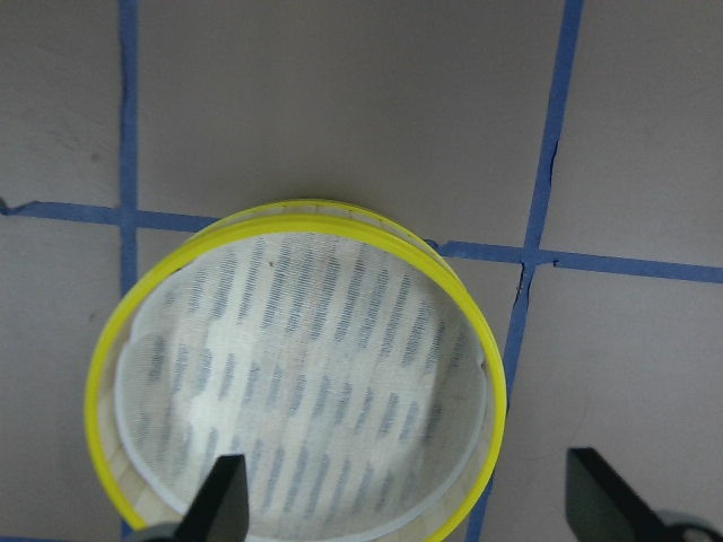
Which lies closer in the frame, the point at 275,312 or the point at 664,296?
the point at 275,312

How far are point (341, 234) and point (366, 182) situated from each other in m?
0.061

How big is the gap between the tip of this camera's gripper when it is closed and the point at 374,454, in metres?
0.150

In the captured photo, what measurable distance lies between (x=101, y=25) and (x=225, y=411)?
0.713 ft

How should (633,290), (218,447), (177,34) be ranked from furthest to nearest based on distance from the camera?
(633,290) → (218,447) → (177,34)

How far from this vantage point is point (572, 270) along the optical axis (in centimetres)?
31.6

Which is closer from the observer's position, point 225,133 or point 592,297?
point 225,133

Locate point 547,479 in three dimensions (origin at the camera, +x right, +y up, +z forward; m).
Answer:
(0.122, -0.145, 0.356)

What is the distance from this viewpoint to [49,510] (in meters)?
0.353

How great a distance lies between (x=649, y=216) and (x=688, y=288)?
0.055 m

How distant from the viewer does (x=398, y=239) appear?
24.9 cm

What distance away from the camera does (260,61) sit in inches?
10.99

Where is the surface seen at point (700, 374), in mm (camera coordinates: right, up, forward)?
(216, -69, 337)

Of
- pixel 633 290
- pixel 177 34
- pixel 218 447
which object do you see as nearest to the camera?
pixel 177 34

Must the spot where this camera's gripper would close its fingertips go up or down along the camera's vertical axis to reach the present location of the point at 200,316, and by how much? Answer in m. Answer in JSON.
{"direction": "up", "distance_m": 0.034}

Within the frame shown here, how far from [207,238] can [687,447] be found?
34.0 centimetres

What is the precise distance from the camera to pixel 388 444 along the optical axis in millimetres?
300

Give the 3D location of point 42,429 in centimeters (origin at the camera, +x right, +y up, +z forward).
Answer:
(-21.1, -10.5, 33.6)

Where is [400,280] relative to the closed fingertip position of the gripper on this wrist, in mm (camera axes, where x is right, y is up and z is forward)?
(6, 53, 116)

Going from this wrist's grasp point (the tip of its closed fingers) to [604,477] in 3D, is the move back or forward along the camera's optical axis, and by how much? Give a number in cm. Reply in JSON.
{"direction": "back", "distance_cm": 3.4}

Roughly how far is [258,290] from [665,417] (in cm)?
27.9

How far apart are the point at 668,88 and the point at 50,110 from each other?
34.0cm

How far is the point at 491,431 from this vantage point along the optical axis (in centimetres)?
27.2

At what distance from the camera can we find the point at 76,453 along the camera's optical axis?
1.120 ft

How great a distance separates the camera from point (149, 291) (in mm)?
251

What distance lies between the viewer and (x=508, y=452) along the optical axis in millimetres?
351

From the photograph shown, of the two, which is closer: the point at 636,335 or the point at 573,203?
the point at 573,203
